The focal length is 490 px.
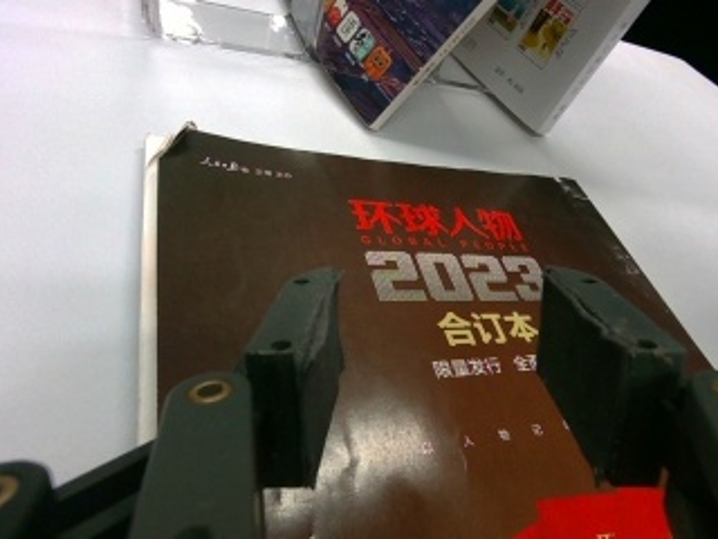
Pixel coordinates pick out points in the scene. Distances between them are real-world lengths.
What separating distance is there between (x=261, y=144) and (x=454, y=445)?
134 mm

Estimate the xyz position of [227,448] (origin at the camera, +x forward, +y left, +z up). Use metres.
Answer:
(0.058, 0.015, -0.021)

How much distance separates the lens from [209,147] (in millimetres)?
186

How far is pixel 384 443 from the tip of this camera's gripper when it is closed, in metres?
0.044

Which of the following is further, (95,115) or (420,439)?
(95,115)

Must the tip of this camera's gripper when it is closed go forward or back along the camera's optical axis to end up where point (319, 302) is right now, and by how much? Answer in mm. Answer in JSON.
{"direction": "back", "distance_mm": 26}

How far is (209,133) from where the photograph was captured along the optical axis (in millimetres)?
191

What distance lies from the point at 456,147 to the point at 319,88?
78 millimetres

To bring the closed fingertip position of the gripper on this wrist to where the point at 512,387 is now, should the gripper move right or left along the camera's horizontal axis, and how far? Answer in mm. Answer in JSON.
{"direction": "right", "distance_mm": 31}

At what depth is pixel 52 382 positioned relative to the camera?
0.121 metres

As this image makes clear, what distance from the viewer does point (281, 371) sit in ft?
0.232

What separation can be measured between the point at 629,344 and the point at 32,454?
4.76 inches

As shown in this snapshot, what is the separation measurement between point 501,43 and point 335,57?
11.1 cm

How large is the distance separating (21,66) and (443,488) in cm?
21.4

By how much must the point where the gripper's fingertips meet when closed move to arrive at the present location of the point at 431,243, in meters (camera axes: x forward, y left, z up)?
(0.077, -0.010, 0.018)

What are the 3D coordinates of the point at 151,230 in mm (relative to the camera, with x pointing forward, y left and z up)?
(153, 62, 12)

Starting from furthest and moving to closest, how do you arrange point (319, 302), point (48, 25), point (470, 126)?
point (470, 126) → point (48, 25) → point (319, 302)

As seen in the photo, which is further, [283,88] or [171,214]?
[283,88]

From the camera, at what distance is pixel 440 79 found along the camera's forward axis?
0.303 metres

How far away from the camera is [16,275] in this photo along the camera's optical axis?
0.138 metres

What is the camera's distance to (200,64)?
236 millimetres

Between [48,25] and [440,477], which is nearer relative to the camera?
[440,477]

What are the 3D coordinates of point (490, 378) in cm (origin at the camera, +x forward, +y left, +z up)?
(15.3, -4.2, -3.5)

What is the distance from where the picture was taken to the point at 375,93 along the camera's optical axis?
0.238 m

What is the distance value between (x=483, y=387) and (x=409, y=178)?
0.102 m

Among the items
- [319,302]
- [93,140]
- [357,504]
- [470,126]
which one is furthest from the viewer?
[470,126]

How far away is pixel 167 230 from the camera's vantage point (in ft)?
0.503
